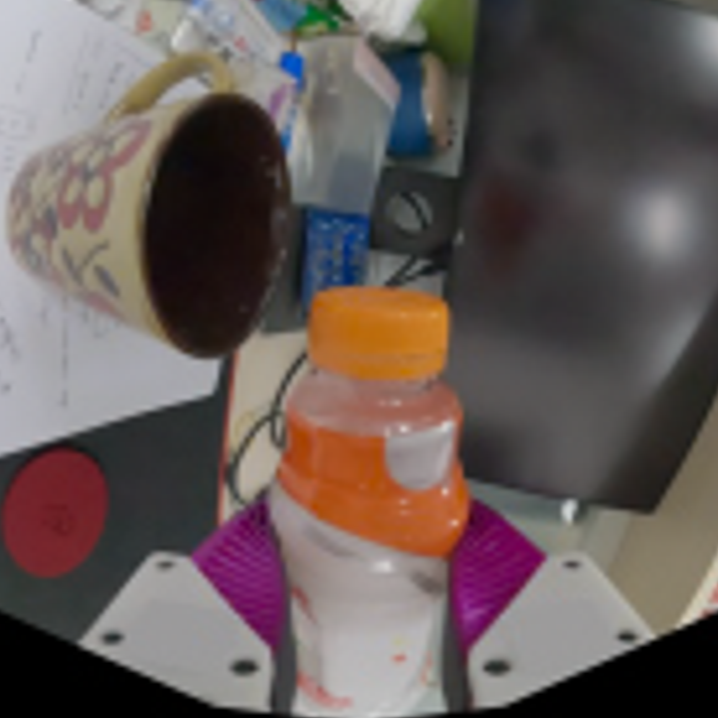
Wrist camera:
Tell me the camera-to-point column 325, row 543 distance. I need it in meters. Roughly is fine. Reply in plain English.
0.11m, roughly.
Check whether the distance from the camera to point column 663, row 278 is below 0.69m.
Yep.
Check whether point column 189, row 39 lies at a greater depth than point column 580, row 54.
Nope.
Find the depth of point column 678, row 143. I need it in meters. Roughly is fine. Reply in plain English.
It's roughly 0.29m from the lens.
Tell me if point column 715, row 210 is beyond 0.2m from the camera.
Yep.
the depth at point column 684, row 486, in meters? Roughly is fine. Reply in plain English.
The camera is 0.40m from point column 684, row 486.
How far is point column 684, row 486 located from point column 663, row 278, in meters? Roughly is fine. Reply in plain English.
Roughly 0.24m in a straight line.
